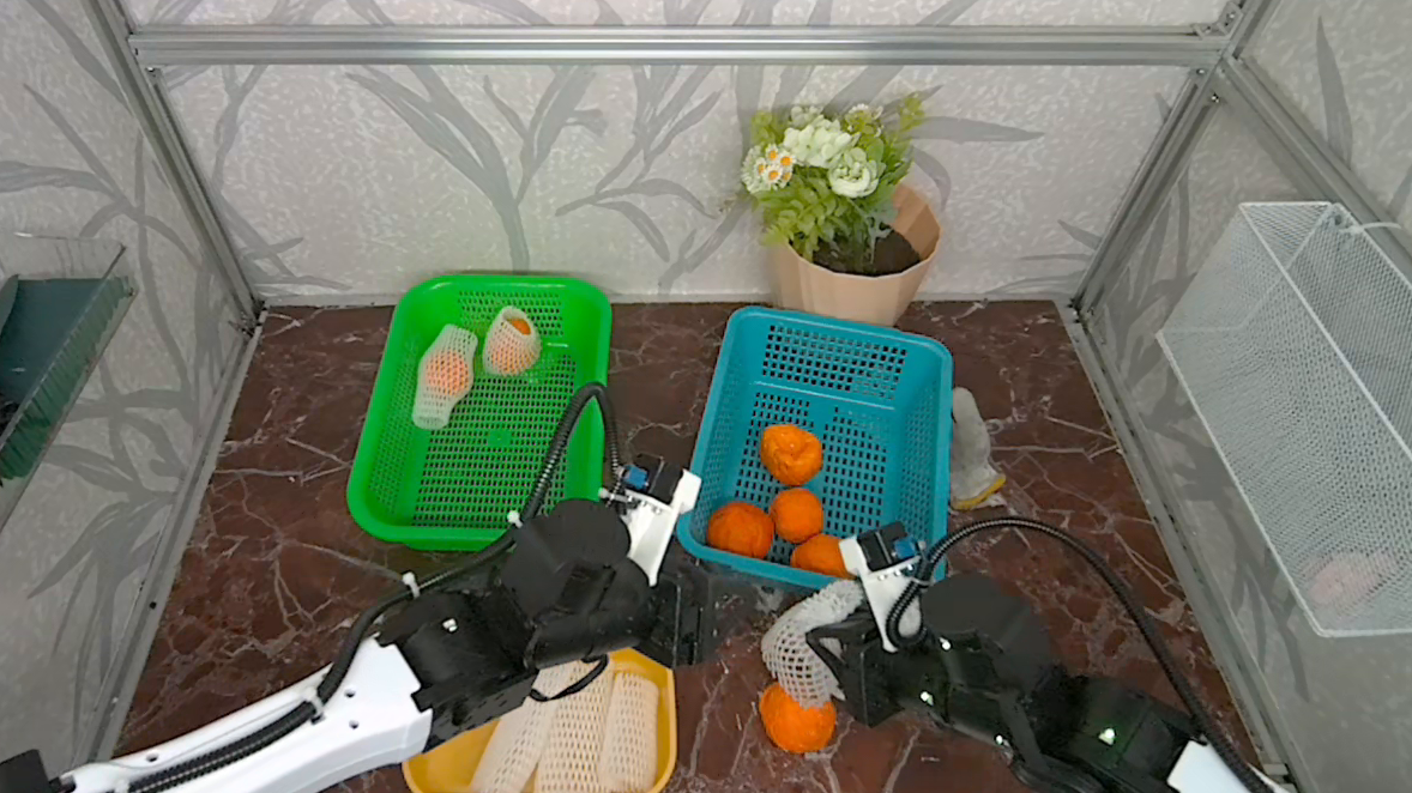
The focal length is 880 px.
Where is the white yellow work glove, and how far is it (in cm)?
(978, 478), 104.0 cm
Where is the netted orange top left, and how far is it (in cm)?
(447, 363), 106.9 cm
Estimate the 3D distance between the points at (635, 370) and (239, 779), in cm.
76.5
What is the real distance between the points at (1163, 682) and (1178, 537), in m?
0.589
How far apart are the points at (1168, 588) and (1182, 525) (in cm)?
13.8
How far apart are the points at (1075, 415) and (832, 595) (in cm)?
56.2
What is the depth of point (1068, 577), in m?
0.967
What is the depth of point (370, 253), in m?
1.215
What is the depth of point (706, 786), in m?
0.830
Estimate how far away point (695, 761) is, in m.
0.843
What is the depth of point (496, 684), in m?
0.544
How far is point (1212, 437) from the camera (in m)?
0.838
